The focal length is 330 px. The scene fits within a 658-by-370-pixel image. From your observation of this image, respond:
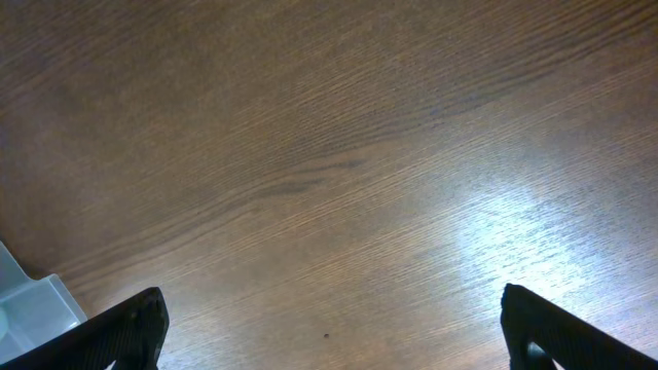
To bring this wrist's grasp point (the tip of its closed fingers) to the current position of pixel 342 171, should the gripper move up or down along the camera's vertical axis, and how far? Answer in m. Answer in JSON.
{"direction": "up", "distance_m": 0.046}

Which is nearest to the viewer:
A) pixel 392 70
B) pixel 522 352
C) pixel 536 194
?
pixel 522 352

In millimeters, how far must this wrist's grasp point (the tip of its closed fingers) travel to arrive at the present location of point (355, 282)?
226

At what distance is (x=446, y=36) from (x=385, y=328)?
0.870 ft

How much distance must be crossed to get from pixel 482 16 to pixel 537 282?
23.5 centimetres

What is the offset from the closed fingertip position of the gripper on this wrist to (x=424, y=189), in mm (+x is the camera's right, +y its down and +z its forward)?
(84, -30, 191)

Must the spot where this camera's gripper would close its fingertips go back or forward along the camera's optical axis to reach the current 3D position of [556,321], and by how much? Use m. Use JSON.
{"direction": "back", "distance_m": 0.025}

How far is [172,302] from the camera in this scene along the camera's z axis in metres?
0.33

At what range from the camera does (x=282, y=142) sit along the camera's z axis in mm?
281

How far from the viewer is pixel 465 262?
302 millimetres

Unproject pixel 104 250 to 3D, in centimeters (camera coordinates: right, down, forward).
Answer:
(-21.0, 6.3, 31.4)

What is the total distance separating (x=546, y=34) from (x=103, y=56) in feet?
1.15

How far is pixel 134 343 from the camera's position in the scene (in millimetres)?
83

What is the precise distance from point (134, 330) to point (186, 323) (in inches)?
11.18

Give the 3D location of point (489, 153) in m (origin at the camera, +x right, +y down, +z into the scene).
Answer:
(0.136, -0.025, 0.276)

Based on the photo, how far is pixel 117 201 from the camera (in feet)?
0.99

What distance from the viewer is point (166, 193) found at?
0.974 ft

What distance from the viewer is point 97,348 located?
0.233ft

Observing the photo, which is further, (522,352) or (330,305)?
(330,305)

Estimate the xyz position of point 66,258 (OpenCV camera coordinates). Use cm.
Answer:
(-25.0, 7.2, 31.8)

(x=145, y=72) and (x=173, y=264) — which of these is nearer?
(x=145, y=72)

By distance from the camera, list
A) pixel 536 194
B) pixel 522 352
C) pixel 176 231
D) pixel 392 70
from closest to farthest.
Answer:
pixel 522 352 < pixel 392 70 < pixel 536 194 < pixel 176 231

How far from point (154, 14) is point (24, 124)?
0.15 meters

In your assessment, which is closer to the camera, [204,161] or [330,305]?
[204,161]

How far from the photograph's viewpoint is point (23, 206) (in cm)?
30.6

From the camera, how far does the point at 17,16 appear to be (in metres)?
0.26

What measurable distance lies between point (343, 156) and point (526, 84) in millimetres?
155
